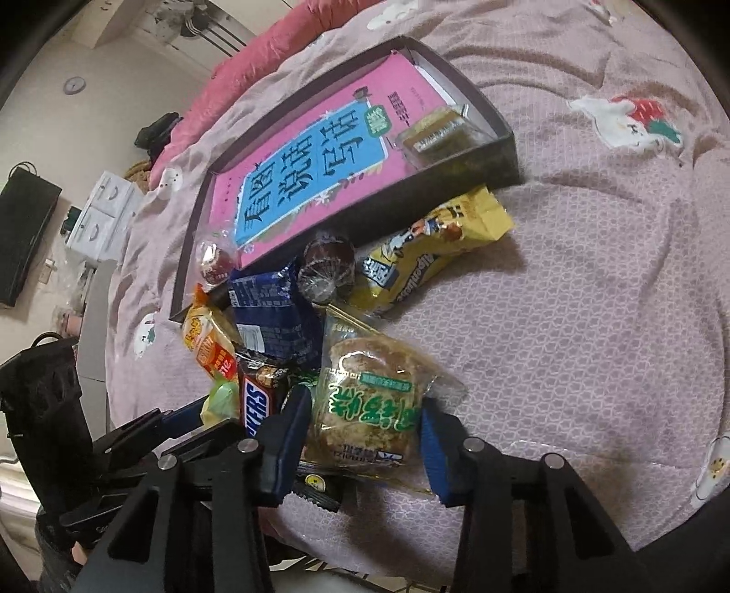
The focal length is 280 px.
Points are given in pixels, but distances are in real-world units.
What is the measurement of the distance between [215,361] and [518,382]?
18.1 cm

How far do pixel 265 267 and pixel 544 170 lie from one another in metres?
0.17

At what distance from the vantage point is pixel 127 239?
0.47 metres

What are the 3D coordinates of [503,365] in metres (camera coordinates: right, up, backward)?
(0.058, -0.019, -0.103)

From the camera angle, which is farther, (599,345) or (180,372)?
(180,372)

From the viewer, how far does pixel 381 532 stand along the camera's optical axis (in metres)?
0.11

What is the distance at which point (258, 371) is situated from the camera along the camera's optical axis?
14.3 cm

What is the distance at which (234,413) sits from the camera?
0.15 metres

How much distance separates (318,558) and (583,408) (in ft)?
0.59

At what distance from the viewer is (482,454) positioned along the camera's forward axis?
0.07 metres

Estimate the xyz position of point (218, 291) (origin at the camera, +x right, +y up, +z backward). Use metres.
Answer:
(-0.107, 0.021, -0.189)

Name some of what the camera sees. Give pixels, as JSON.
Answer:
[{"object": "clear-wrapped biscuit packet", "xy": [365, 406]}]

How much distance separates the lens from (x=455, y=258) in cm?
12.8

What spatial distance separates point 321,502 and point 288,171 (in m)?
0.26

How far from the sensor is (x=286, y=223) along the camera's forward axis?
206 mm

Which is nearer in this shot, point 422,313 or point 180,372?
point 422,313

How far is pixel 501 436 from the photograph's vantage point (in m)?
0.09

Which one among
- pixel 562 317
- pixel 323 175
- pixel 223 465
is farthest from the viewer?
pixel 323 175
